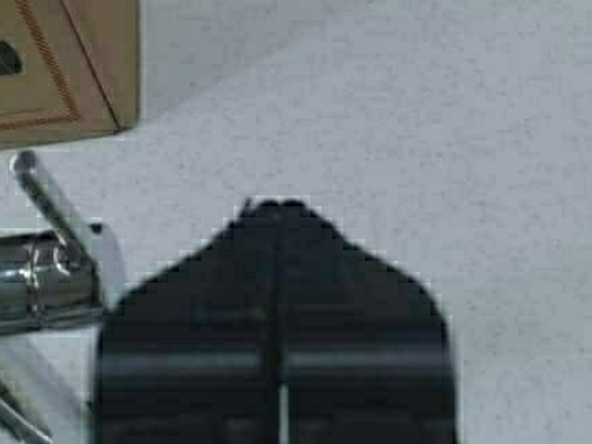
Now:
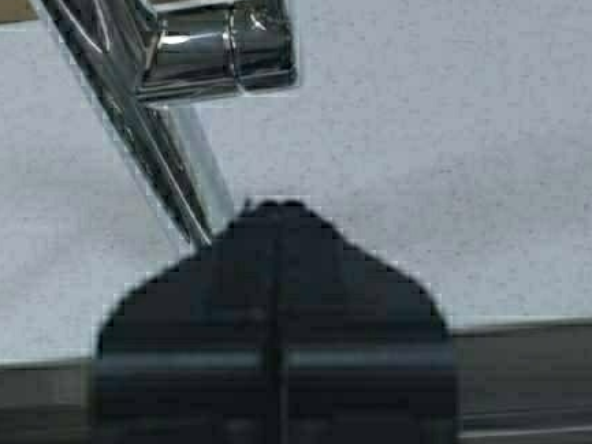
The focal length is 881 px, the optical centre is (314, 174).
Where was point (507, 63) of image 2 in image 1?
[379, 215]
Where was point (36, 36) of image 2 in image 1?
out of view
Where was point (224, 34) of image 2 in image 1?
[26, 273]
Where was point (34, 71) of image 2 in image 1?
out of view
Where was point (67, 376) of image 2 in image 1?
out of view
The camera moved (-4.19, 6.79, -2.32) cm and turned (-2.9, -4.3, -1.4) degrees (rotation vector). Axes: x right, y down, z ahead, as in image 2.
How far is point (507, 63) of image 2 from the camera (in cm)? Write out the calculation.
In image 1: (379, 215)
Lens distortion: small
Without the rotation = (379, 215) rotated by (2.9, 4.3, 1.4) degrees = (445, 173)
Shift in y = 173 − 63 = 110 px
Pixels from centre = 173 − 174 = -1 px
Depth = (focal length × move down − pixels from centre × move ahead) ÷ shift = (881 × 6.79 − (-1) × (-2.32)) ÷ 110 = (5981.99 − 2.32) ÷ 110 = 5979.67 ÷ 110 = 54.4 cm
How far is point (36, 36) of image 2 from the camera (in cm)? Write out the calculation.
In image 1: out of view, so can't triangulate
Depth by eye ≈ 60.9 cm
